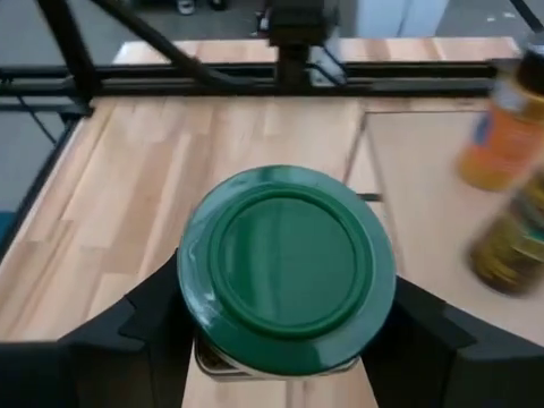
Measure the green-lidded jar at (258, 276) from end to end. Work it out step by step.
Actual size ≈ 4.3 cm
Edges: (180, 289), (393, 254)
Size in pixels = √((393 - 180)² + (289 - 254)²) = 216 px
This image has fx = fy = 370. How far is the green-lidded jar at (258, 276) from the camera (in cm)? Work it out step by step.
Depth = focal length · actual size / size in pixels = 370 · 4.3 / 216 = 7.4 cm
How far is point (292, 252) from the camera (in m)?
0.073
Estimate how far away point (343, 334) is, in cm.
6.8
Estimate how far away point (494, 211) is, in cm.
28.2
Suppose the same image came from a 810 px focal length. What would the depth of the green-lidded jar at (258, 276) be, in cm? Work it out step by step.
Depth = focal length · actual size / size in pixels = 810 · 4.3 / 216 = 16.1 cm
